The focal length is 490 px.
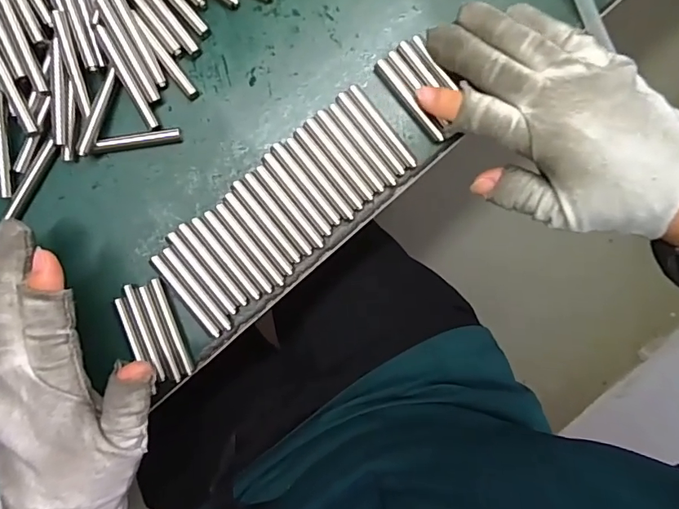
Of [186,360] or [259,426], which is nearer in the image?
[186,360]

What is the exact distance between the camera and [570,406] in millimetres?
1166

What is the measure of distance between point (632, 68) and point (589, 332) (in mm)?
1013

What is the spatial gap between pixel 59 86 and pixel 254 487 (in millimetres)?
330

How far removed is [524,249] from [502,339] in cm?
22.8

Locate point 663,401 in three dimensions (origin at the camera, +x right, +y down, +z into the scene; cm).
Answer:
(72.2, 32.8, 108.2)

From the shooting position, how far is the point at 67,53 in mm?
266

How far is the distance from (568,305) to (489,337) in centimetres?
73.8

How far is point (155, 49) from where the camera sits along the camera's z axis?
272 mm

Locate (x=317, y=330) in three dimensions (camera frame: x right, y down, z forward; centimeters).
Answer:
(-2.1, 7.1, 45.3)

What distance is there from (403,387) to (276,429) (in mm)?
116

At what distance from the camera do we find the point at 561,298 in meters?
1.124

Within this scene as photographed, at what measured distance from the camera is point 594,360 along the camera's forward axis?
1.141 m

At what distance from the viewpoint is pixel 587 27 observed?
0.289 meters

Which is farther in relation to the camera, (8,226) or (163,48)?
(163,48)

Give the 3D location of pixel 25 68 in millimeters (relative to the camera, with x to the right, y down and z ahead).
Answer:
(-172, -102, 266)

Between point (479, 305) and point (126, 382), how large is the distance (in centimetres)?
102.7

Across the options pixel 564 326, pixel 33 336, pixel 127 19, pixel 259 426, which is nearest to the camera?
pixel 33 336

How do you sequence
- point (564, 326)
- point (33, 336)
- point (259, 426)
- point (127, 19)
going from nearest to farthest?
point (33, 336)
point (127, 19)
point (259, 426)
point (564, 326)

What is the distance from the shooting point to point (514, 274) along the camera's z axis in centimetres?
112.6

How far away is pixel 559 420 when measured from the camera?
116.8 cm

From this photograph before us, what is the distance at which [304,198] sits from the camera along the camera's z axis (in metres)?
0.280

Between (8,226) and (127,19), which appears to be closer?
(8,226)
